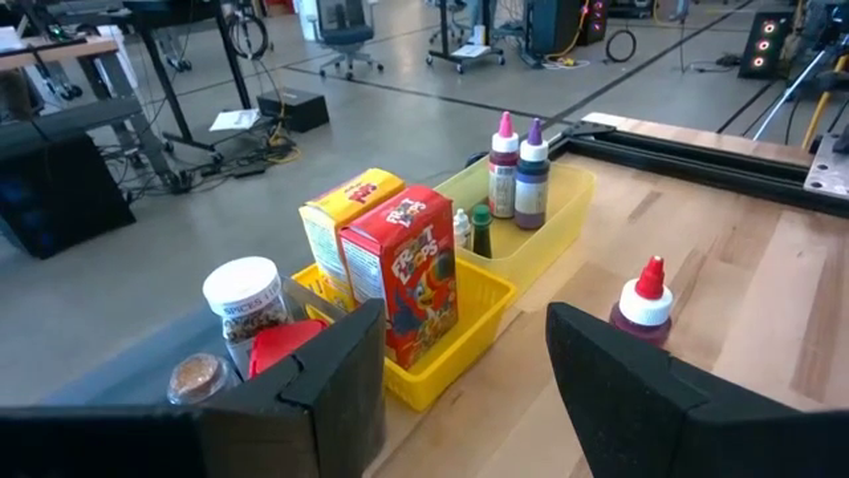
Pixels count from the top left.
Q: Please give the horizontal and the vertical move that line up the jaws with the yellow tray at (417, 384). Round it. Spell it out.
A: left two centimetres and down twelve centimetres
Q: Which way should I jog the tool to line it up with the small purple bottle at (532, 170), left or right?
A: right
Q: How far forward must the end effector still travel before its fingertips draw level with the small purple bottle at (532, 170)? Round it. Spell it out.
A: thirty-four centimetres
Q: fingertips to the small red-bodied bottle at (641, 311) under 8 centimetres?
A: no
